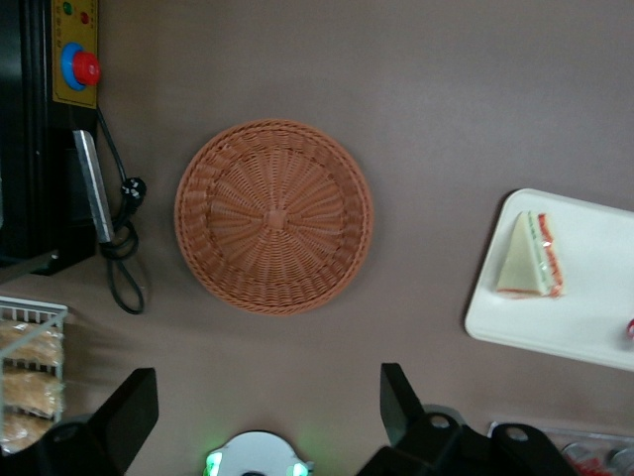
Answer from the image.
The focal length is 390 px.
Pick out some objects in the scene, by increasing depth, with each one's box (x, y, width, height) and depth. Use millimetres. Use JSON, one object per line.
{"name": "black machine", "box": [0, 0, 100, 274], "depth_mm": 461}
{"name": "round wicker basket", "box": [175, 119, 198, 196], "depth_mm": 609}
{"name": "white rectangular tray", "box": [466, 189, 168, 182], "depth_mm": 633}
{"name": "packaged bread", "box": [0, 320, 63, 46], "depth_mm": 635}
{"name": "packaged bread", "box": [3, 367, 60, 50], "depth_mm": 642}
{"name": "white wire basket", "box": [0, 297, 68, 142], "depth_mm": 643}

